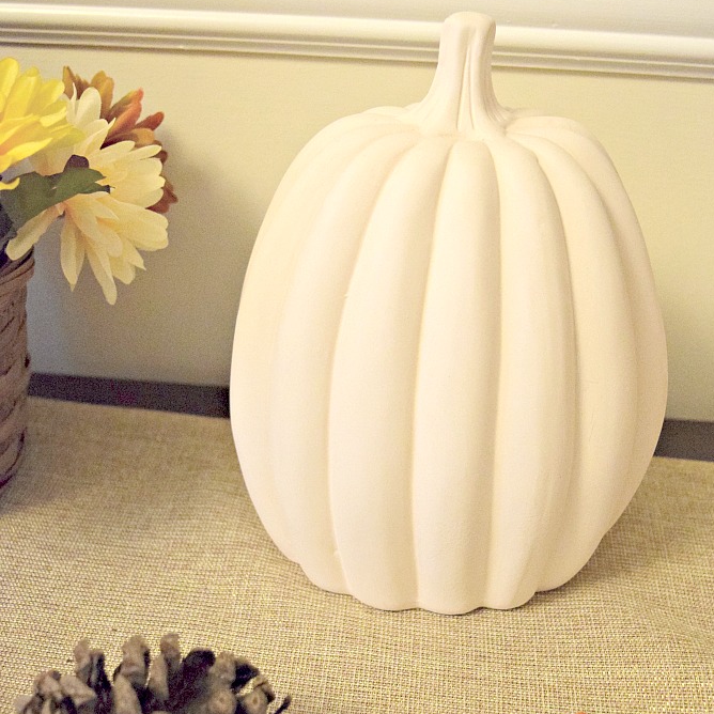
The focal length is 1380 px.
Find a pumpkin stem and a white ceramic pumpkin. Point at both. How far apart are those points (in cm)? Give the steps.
Pumpkin stem: at (462, 80), depth: about 53.2 cm
White ceramic pumpkin: at (449, 347), depth: about 51.2 cm
Offset across the image: about 10.5 cm
Depth offset = 53.2 - 51.2 = 2.0 cm
Distance = sqrt(offset across the image^2 + depth offset^2) = sqrt(10.5^2 + 2.0^2) = 10.7 cm
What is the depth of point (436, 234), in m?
0.511
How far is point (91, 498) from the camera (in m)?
0.648
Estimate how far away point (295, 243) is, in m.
0.536
